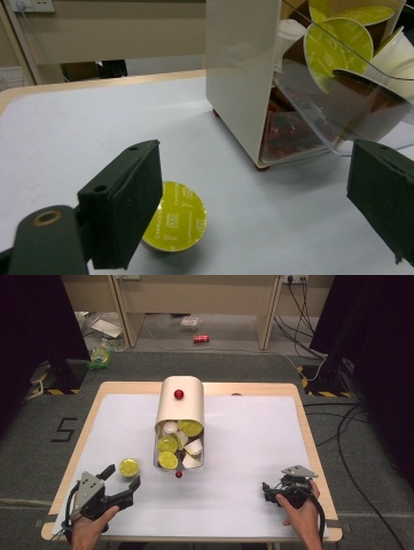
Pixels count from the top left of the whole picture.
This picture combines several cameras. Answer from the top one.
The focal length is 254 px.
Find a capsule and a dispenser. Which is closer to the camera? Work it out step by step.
Capsule: at (178, 219), depth ≈ 17.6 cm
Dispenser: at (239, 70), depth ≈ 24.5 cm
Compare the depths: 17.6 < 24.5
Closer to the camera: capsule
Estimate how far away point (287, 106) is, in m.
0.220
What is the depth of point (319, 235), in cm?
21.1
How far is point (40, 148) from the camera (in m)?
0.280
